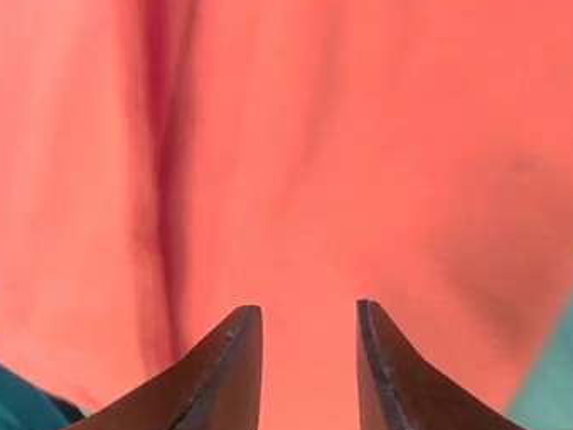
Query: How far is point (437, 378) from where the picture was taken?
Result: 9.6 centimetres.
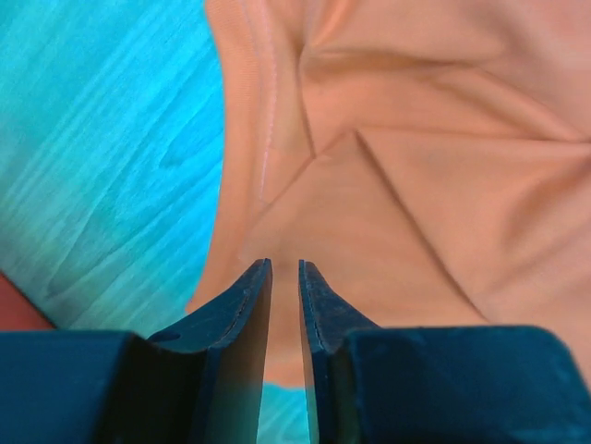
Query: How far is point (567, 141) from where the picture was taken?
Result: 16.0 centimetres.
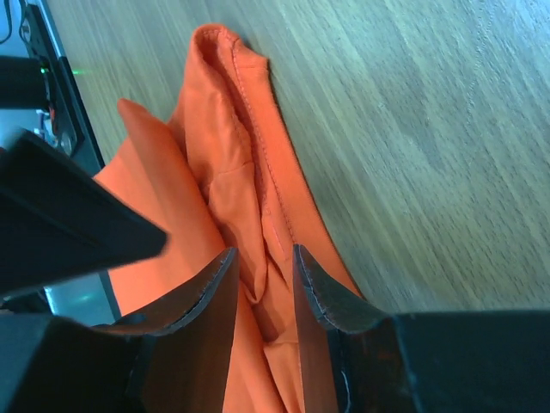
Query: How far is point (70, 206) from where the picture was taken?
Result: 15.0 centimetres.
